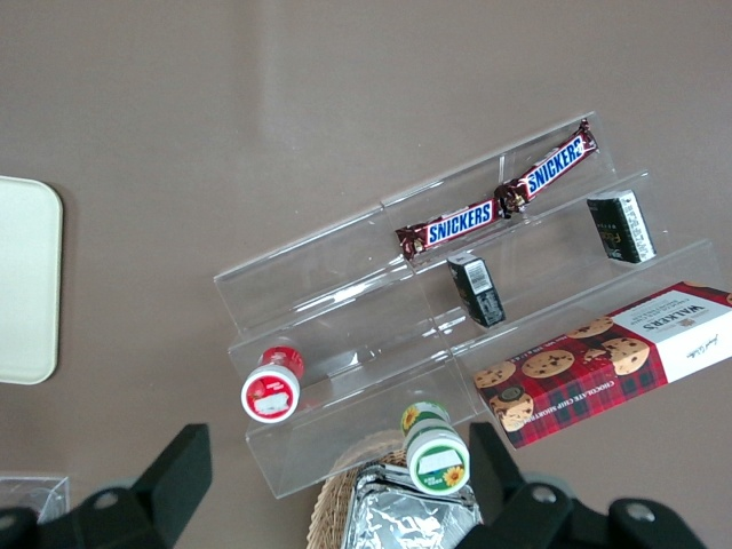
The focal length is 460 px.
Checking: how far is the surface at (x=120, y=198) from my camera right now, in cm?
55.1
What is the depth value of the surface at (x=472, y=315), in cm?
49.1
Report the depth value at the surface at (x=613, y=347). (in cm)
38.2
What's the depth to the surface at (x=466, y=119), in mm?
562
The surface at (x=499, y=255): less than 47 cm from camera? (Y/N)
N
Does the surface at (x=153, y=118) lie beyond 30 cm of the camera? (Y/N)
Y
